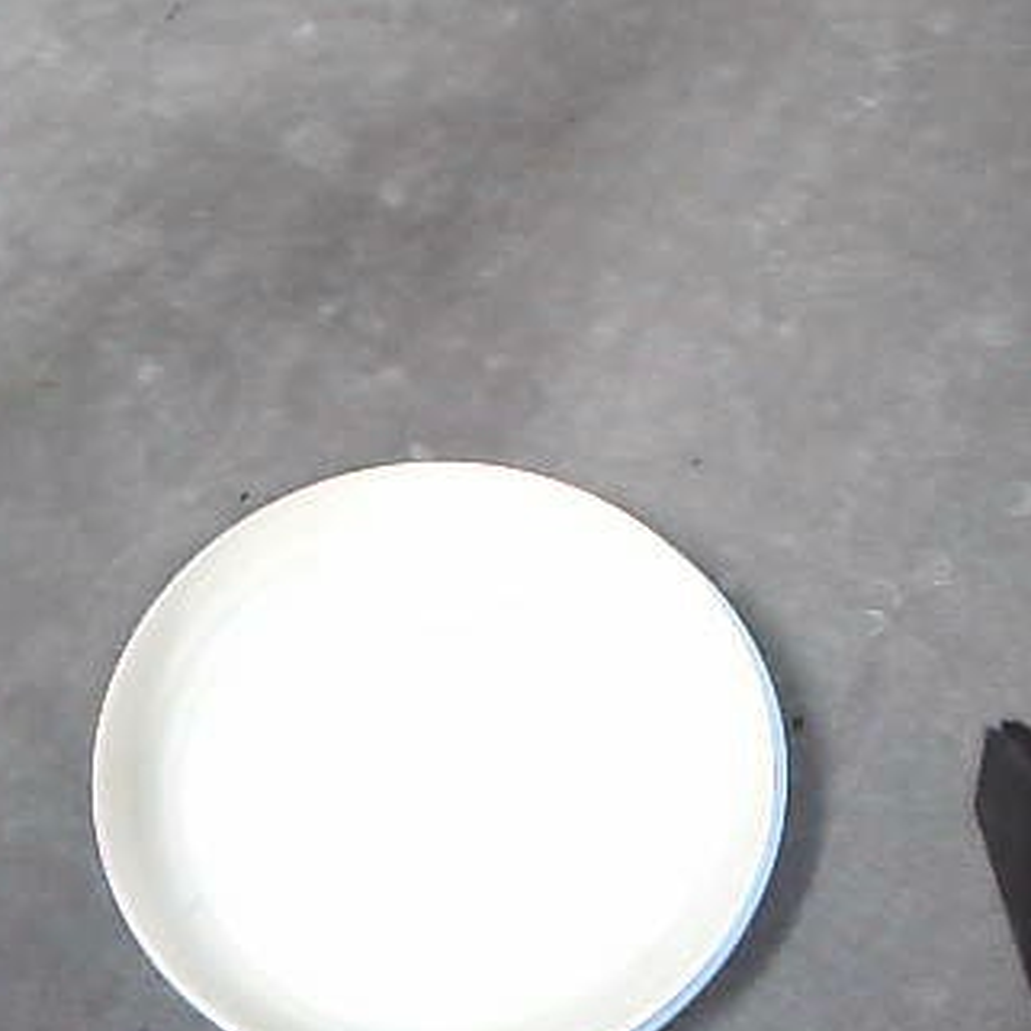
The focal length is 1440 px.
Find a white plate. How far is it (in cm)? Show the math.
Position in the image: (438, 753)
Edges: (205, 1014), (671, 549)
Span in the image = √((671 − 205)² + (1014 − 549)²) = 658 px
Actual span ≈ 19.7 cm
Distance = focal length × actual span / span in the image = 1440 × 19.7 / 658 = 43.1 cm
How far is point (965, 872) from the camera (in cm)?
41.9
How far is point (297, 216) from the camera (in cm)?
63.2
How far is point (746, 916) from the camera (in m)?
0.39
